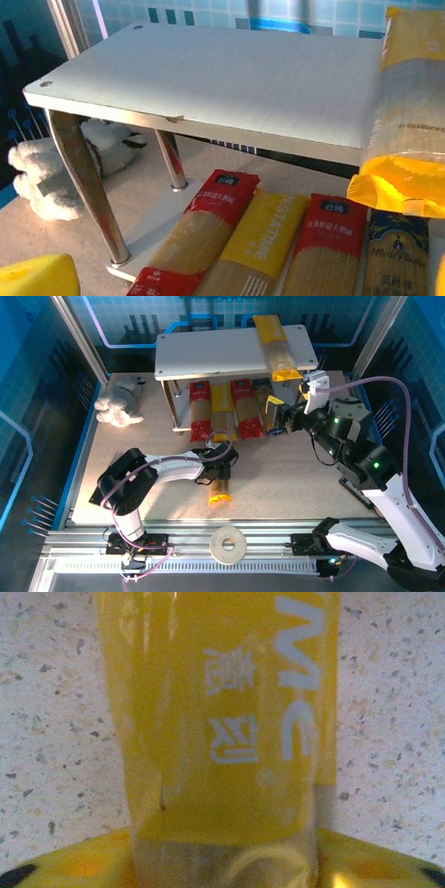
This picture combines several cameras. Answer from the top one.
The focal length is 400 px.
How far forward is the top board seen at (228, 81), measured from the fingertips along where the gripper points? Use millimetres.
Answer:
About 291 millimetres.
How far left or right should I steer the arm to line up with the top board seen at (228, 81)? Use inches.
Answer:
0.9 inches to the left to line up with the top board seen at (228, 81).
